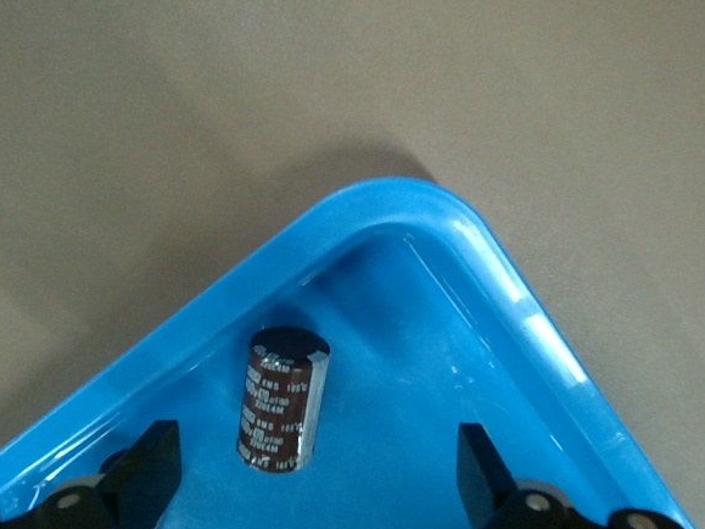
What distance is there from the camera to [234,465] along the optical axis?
0.203 metres

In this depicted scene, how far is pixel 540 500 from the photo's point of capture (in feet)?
0.338

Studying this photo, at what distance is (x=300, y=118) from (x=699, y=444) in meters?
0.215

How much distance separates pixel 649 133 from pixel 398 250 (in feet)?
0.315

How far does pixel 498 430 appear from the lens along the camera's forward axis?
0.651 ft

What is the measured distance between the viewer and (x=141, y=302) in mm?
182

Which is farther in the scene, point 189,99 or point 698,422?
point 698,422

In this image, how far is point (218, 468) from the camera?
0.203 meters

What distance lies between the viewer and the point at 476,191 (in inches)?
6.71

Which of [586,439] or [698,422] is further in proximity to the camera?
[698,422]

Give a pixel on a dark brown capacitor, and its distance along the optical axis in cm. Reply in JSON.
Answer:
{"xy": [283, 399], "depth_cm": 16.0}

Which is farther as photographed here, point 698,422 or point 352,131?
point 698,422

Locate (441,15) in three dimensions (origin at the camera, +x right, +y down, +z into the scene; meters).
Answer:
(0.029, -0.081, 0.153)

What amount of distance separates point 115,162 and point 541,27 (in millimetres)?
152

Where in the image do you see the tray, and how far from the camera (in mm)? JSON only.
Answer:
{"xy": [466, 234], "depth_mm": 141}

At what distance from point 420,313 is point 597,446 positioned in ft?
0.252

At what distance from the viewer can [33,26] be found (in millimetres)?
153

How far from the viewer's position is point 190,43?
15.5 cm

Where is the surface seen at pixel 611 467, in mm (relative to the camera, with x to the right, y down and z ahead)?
(93, 73, 167)
